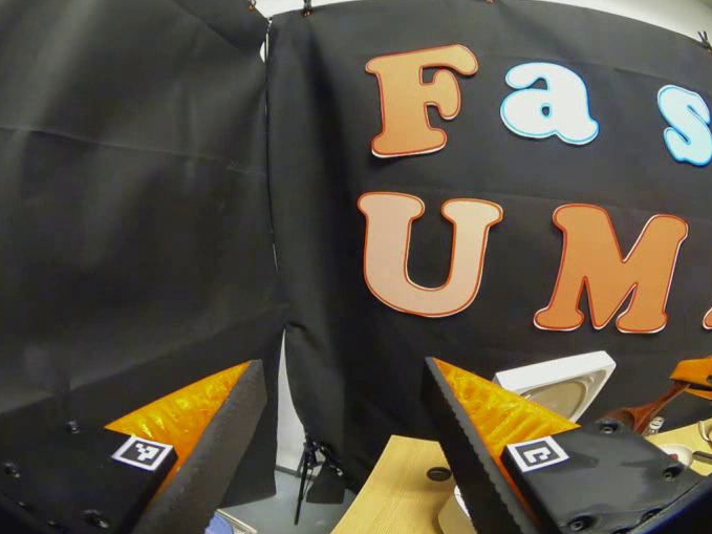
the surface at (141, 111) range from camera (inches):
16.9
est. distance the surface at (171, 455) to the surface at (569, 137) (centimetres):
81.0
